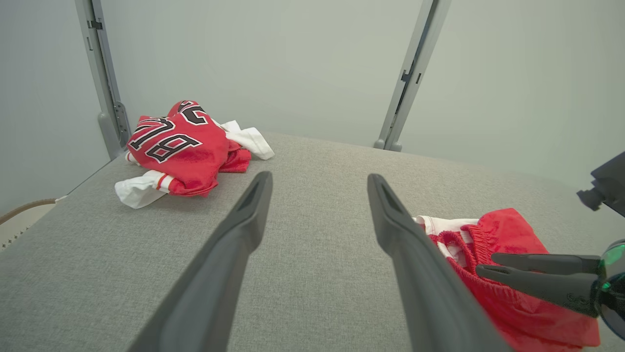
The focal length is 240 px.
Range to the spot at pixel 562,45? Roughly is fine. Don't use digits. Answer: seventy-two centimetres
What's the distance to the spot at pixel 267,311 from the camera position? Roughly is fine. Don't use digits. Answer: twenty-two centimetres
I need to know if the spot at pixel 203,160 is closer than 70 centimetres to the camera. Answer: yes
Please tell me whether the spot at pixel 411,182 or the spot at pixel 422,51 is farther from the camera. Answer: the spot at pixel 422,51
